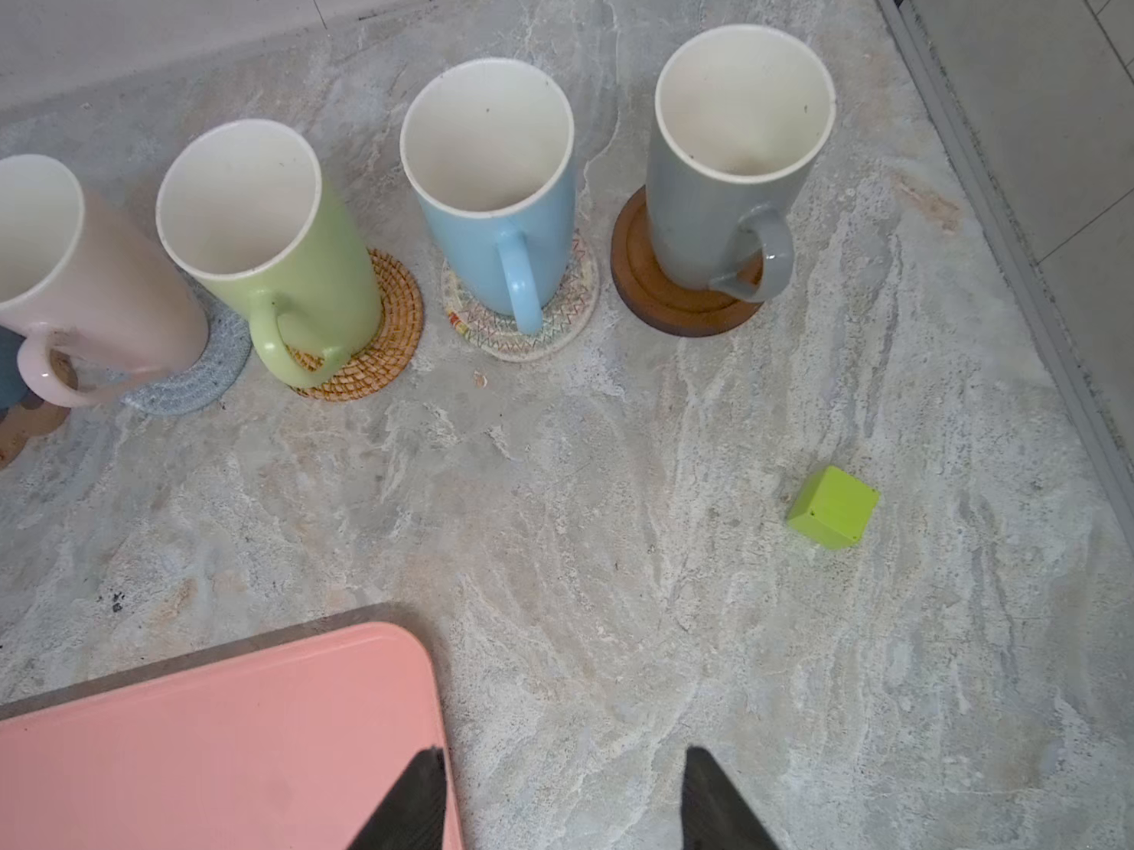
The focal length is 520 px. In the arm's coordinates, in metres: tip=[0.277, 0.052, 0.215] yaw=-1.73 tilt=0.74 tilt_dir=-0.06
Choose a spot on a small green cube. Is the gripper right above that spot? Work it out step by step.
Small green cube: at (830, 512)
Spot straight below the gripper: (589, 679)
Offset right in the picture ≈ 0.130 m
Offset up in the picture ≈ 0.083 m
Picture right, in the arm's axes = (cos(yaw), sin(yaw)) = (cos(-1.73), sin(-1.73)) = (-0.159, -0.987)
Picture up, in the arm's axes = (-sin(yaw), cos(yaw)) = (0.987, -0.159)
Move = offset right × picture right + offset up × picture up = 0.130 × (-0.159, -0.987) + 0.083 × (0.987, -0.159) = (0.061, -0.142) m
Goal = tip + move = (0.277, 0.052) + (0.061, -0.142) = (0.338, -0.090) m
Length of the move = √(0.061² + (-0.142)²) = 0.155 m
Lined up (within 0.02 m)? 0.155 ≥ 0.02, so no
